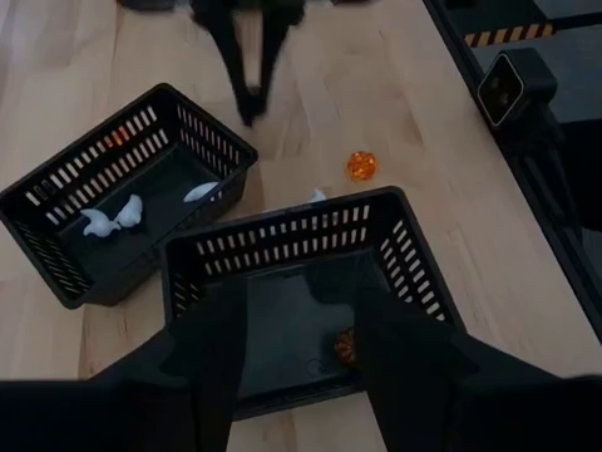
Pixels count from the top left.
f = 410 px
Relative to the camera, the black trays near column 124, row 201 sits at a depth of 316 millimetres.
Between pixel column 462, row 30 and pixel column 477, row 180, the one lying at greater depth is pixel column 462, row 30.
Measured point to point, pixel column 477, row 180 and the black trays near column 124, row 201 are 280 millimetres apart.
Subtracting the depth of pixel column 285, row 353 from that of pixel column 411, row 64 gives 135 millimetres.
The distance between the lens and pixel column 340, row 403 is 247 millimetres.
